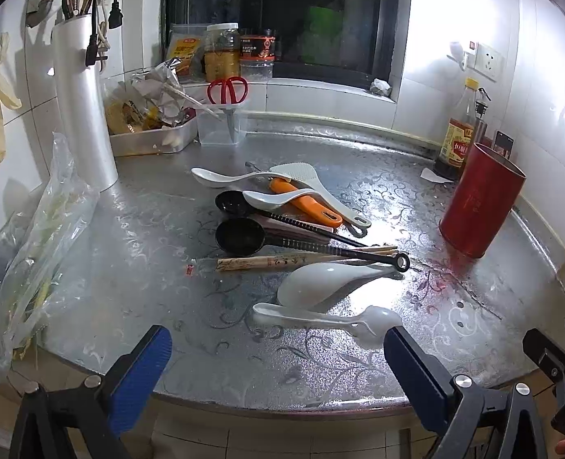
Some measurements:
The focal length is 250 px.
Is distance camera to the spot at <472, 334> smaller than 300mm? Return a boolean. true
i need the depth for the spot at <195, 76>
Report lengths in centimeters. 49.6cm
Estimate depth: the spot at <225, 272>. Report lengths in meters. 0.228m
